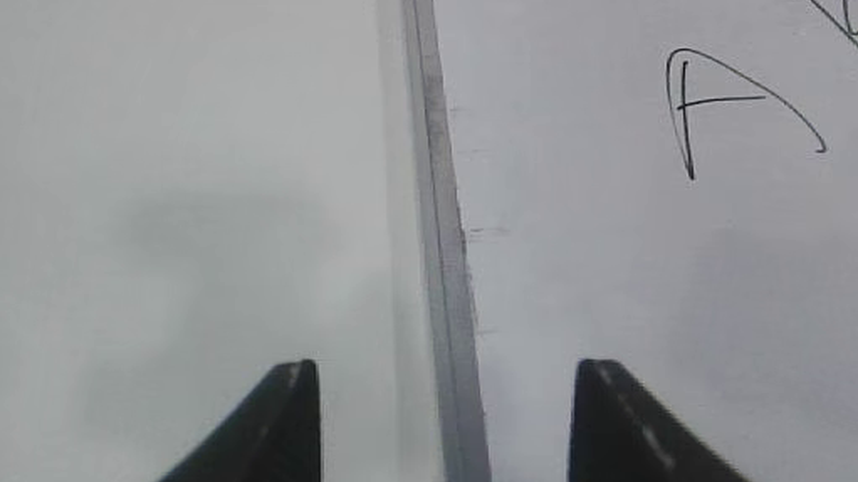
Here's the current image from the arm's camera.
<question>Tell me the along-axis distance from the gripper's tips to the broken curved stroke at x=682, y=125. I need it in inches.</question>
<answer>I'd say 12.5 inches.</answer>
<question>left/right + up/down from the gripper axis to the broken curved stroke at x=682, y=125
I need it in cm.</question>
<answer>To center the broken curved stroke at x=682, y=125 on the tool axis, the gripper moves 12.6 centimetres right and 4.1 centimetres down.</answer>
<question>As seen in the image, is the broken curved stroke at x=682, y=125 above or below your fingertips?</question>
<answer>In the image, the broken curved stroke at x=682, y=125 is above the fingertips.</answer>
